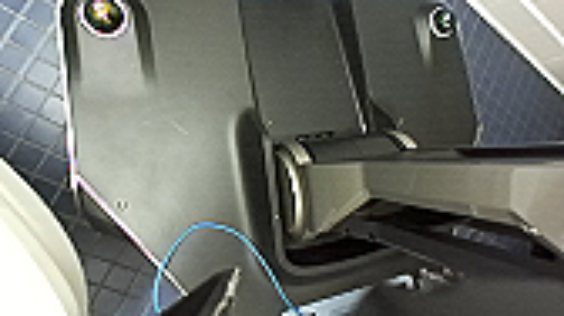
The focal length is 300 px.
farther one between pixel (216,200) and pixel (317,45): Pixel (317,45).
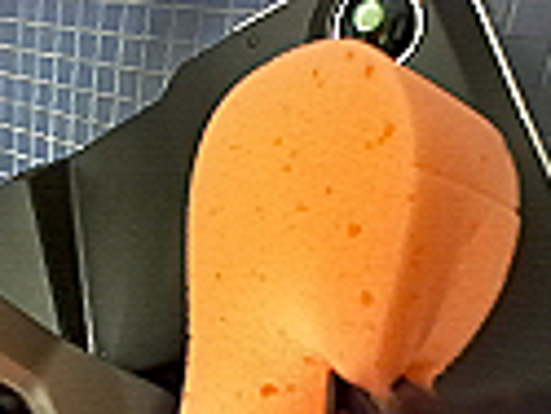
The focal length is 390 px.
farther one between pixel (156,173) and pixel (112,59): Pixel (112,59).
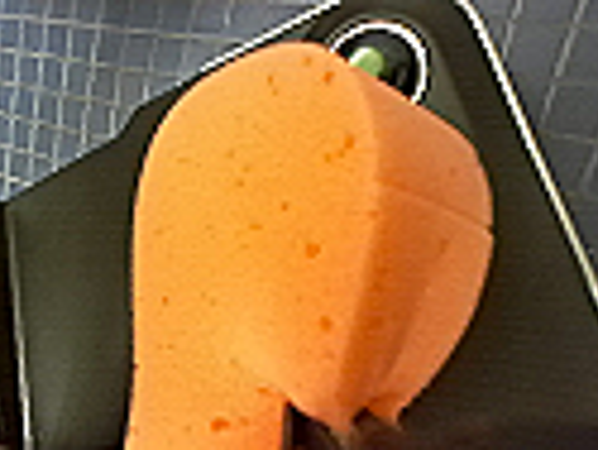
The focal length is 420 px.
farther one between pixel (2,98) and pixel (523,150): Pixel (2,98).
